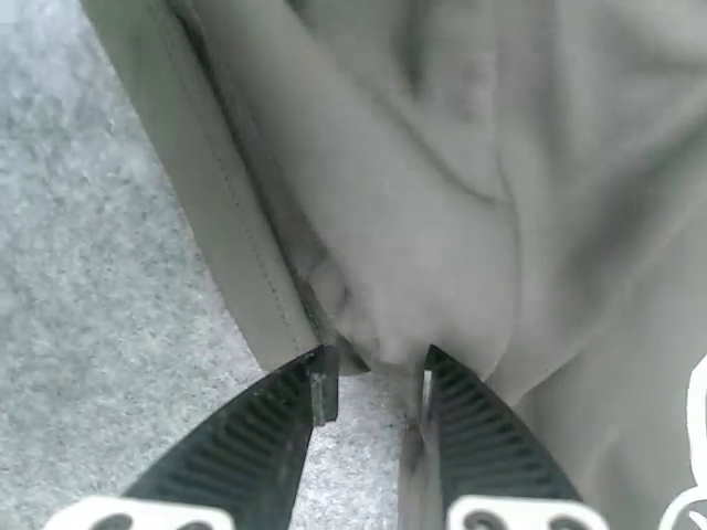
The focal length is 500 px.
Query: How much more distant than the spot at pixel <362, 44> is the spot at pixel <422, 283>? Tell me briefly.
Result: It's 2cm farther away.
Query: If you measured from the camera, would the spot at pixel <509, 382> or the spot at pixel <106, 510> be closer? Tell me briefly.
Result: The spot at pixel <106, 510>, it seems.
Query: is the spot at pixel <609, 309> further away than 8cm from cam
Result: yes
Query: What is the distance between the spot at pixel <422, 283> and the spot at pixel <684, 133>, measured point to point? Tell me briefly.
Result: Close to 8cm.
Query: How far is the spot at pixel <509, 382> away from the spot at pixel <609, 309>? Tell me briefly.
Result: Roughly 3cm.
Query: What is the distance between the camera and the spot at pixel <112, 162>? Tell me briefly.
Result: Roughly 12cm.
Query: How far away does the spot at pixel <684, 133> sit from the point where this was shot? Tell me briefly.
Result: Roughly 13cm.
